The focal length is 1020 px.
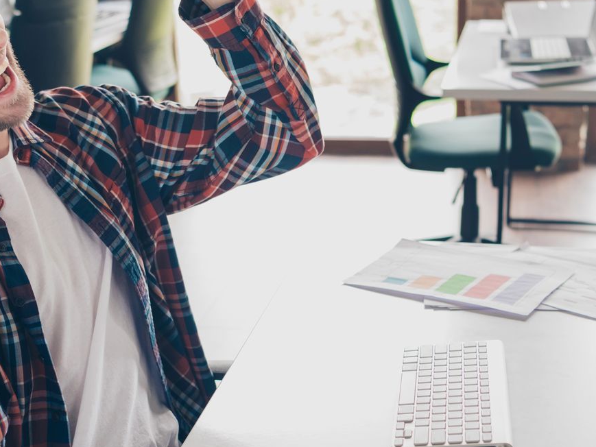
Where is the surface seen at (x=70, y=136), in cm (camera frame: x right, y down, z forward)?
(-33, -13, 147)

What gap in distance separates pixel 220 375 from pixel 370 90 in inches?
144

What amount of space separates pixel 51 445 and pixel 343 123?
391cm

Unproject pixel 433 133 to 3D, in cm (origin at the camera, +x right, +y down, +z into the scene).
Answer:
(44, -30, 341)

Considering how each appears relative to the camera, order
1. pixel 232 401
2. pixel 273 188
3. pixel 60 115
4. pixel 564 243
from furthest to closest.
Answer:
1. pixel 273 188
2. pixel 564 243
3. pixel 60 115
4. pixel 232 401

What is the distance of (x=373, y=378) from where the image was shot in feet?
4.28

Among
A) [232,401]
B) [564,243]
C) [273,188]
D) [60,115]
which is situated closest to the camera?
[232,401]

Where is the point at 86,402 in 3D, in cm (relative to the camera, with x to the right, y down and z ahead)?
(-28, 24, 131)

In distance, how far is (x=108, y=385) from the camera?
4.50 feet

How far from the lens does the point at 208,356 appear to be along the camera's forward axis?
2947mm

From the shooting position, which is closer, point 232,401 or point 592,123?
point 232,401

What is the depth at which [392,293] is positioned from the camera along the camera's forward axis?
5.09 ft

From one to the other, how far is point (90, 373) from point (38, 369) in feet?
0.28

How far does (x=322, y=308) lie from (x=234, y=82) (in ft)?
1.18

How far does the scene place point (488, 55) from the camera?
337 centimetres

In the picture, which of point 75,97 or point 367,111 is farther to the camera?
point 367,111

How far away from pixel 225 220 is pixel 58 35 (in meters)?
1.18

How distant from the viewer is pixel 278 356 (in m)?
1.37

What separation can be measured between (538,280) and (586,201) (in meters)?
2.72

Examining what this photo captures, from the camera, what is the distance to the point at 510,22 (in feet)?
11.8

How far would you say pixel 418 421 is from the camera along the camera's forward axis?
1179mm

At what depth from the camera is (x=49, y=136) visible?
146 cm
